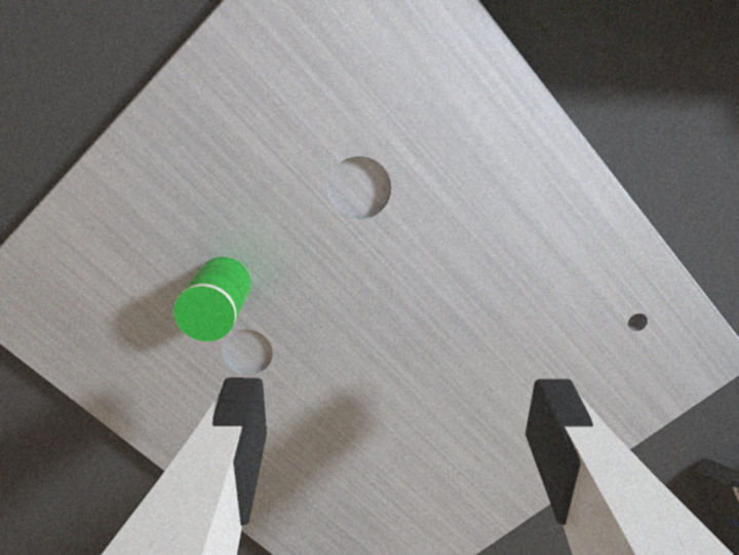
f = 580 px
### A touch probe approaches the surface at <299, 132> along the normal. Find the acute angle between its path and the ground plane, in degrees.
~90°.

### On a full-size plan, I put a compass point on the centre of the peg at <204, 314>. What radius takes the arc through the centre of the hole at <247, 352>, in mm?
~24 millimetres.

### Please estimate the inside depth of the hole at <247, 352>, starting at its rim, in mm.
~3 millimetres.

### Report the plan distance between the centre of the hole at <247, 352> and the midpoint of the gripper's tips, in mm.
~44 millimetres.

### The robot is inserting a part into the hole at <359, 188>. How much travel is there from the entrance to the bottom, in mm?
~5 millimetres.

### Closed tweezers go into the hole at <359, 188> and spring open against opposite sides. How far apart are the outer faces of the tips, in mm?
~18 millimetres.

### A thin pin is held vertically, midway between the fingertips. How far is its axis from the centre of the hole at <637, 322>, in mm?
~76 millimetres.

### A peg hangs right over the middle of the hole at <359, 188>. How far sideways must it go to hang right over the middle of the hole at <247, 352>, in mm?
~61 millimetres.

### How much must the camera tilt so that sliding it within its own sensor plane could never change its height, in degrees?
~21°.

